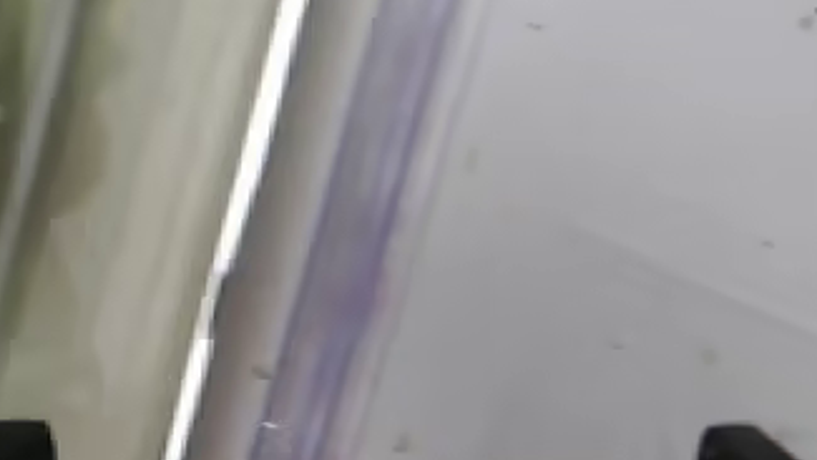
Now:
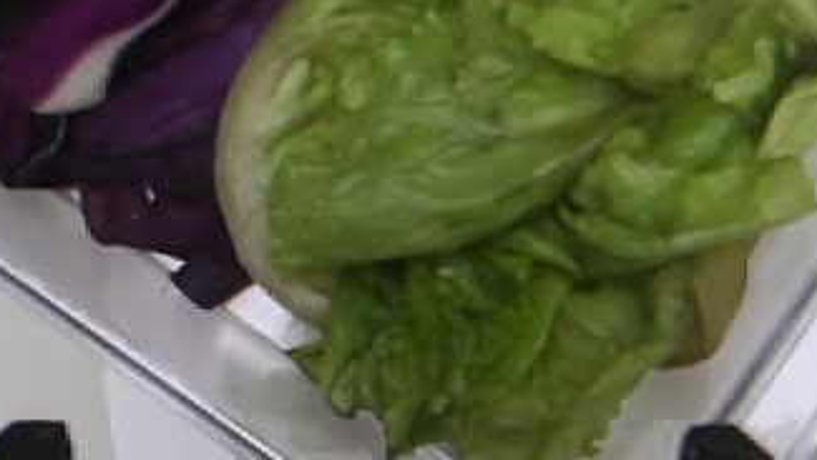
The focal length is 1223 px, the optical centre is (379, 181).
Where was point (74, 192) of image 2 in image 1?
out of view
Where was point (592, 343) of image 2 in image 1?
out of view
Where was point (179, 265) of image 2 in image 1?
out of view
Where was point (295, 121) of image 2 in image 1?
out of view
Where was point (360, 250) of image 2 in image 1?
out of view
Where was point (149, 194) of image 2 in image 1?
out of view
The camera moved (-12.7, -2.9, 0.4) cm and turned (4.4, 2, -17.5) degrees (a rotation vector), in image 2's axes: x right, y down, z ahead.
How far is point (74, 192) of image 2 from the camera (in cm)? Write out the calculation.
In image 1: out of view, so can't triangulate
Depth by eye ≈ 22.5 cm
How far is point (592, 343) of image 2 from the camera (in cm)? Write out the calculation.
In image 1: out of view, so can't triangulate
Depth by eye ≈ 20.1 cm
